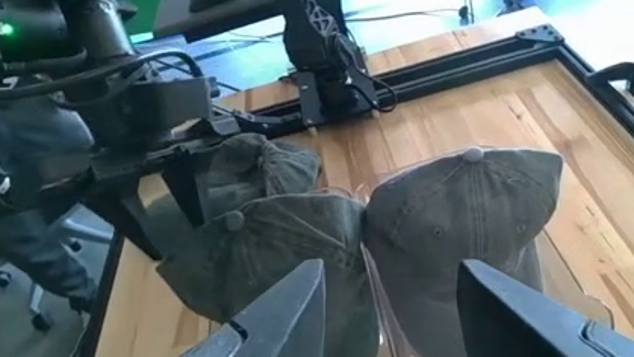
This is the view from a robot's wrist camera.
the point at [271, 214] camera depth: 40.4 centimeters
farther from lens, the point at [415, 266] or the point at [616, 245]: The point at [616, 245]
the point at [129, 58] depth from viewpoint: 38.9 centimeters
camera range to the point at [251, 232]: 40.2 centimeters
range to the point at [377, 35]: 286.1 centimeters
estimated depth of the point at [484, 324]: 8.5 centimeters
